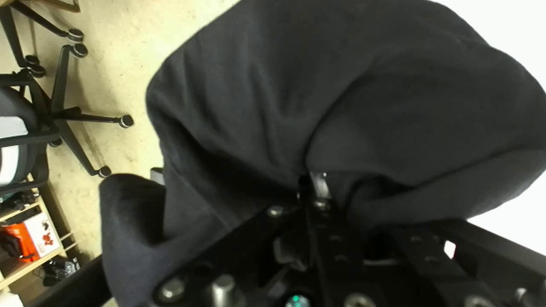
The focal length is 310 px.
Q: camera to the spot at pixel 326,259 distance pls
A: Close to 8.9 cm.
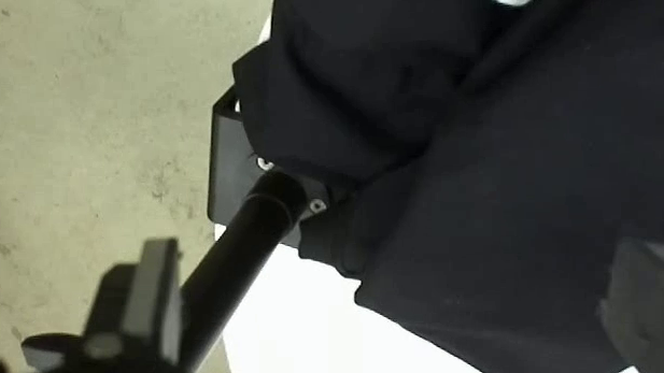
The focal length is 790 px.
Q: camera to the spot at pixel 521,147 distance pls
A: Close to 27.8 cm.
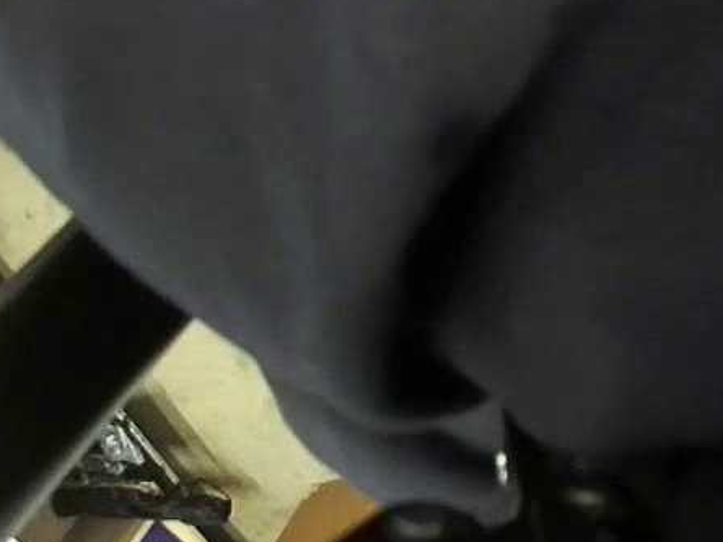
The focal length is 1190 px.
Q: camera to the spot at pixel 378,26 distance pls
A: Close to 10.7 cm.
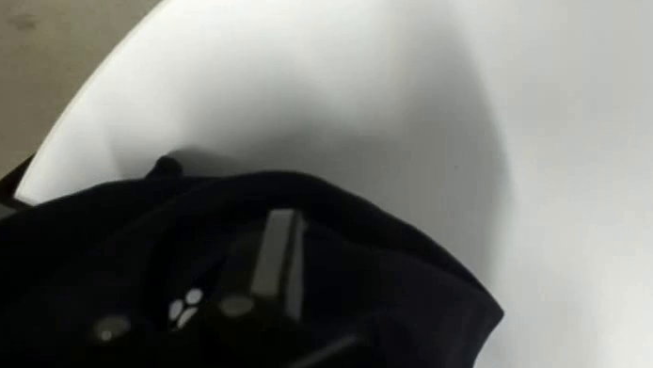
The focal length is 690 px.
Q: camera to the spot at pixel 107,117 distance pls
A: Close to 32.8 cm.
